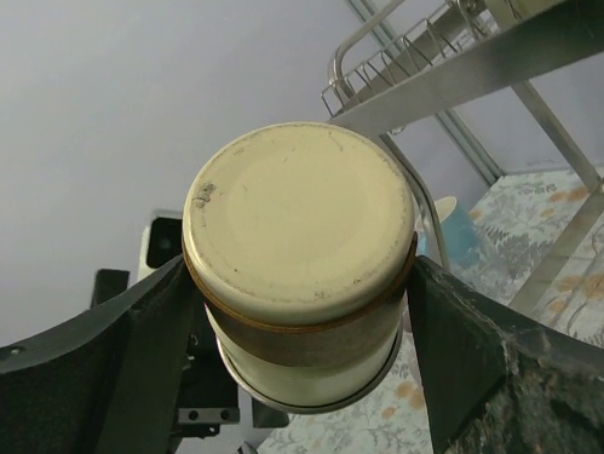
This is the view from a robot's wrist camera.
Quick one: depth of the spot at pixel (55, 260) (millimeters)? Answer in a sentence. Along the camera's viewing axis, the spot at pixel (55, 260) is 763 millimetres out.
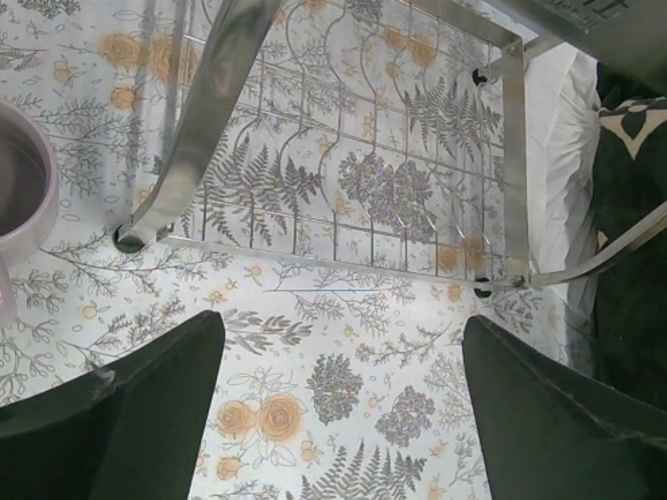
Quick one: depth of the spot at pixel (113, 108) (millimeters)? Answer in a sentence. Along the camera's viewing axis, the spot at pixel (113, 108) is 412 millimetres out.
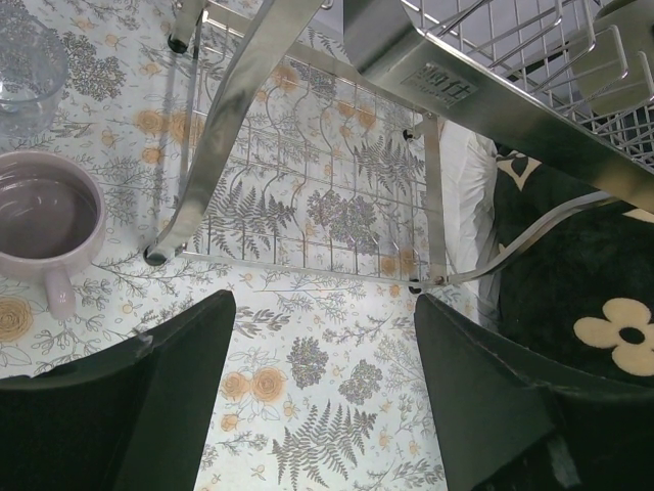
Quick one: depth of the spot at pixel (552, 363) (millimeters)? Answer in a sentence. Along the camera's viewing axis, the spot at pixel (552, 363) is 84 millimetres out.
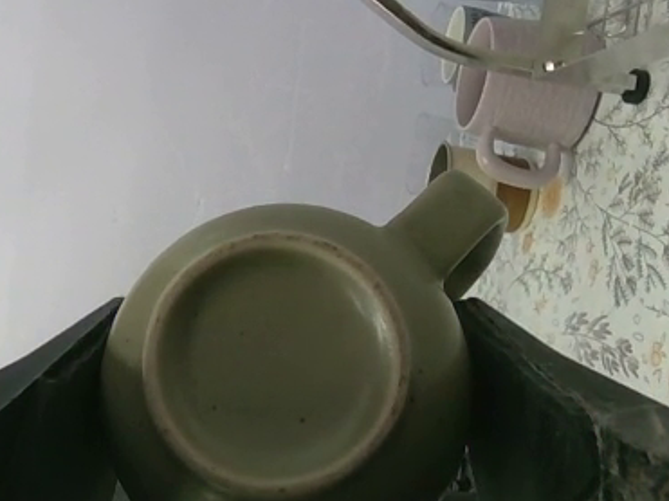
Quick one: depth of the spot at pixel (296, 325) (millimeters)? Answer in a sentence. Along the camera's viewing axis, the spot at pixel (296, 325) is 108 millimetres out.
